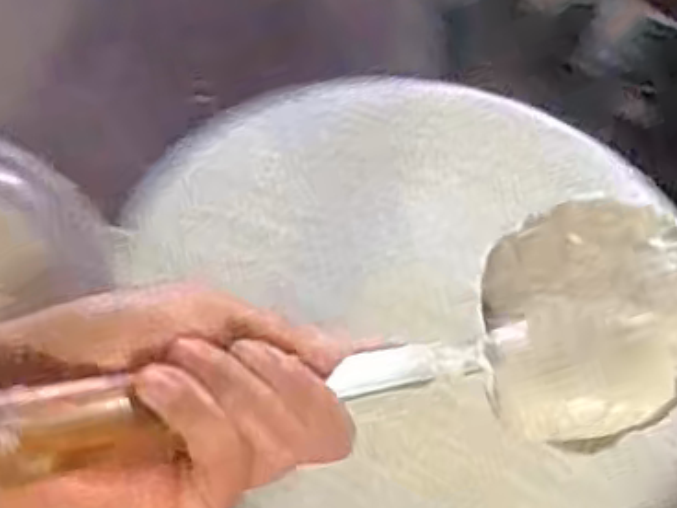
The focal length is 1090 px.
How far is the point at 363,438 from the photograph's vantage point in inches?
25.51

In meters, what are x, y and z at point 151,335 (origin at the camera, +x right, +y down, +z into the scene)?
(-0.059, 0.026, 0.341)

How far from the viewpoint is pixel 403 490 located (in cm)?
63.8

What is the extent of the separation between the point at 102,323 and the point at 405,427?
13.80 inches

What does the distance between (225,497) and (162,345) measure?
0.053 m

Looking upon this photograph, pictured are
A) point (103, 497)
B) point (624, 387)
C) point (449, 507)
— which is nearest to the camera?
point (103, 497)

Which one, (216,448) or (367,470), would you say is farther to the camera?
(367,470)

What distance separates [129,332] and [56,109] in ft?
6.543

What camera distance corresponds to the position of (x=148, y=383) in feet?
1.057

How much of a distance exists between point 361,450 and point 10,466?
1.228 feet

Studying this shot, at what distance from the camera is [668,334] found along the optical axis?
0.451 m

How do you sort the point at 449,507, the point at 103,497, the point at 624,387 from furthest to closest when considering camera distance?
the point at 449,507 → the point at 624,387 → the point at 103,497

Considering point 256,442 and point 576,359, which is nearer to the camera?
point 256,442

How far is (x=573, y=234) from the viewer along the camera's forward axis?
48.7 centimetres

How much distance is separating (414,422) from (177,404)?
354 mm

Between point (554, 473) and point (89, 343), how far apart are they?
39.6 centimetres

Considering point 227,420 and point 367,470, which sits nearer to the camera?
point 227,420

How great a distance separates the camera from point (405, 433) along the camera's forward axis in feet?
2.158

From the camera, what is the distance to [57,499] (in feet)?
1.075

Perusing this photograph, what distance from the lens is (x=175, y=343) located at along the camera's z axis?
33.9cm

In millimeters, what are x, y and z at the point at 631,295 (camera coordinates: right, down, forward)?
(122, 18, 465)

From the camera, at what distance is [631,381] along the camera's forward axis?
448 millimetres

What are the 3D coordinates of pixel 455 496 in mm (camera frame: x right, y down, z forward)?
(68, 142, 642)
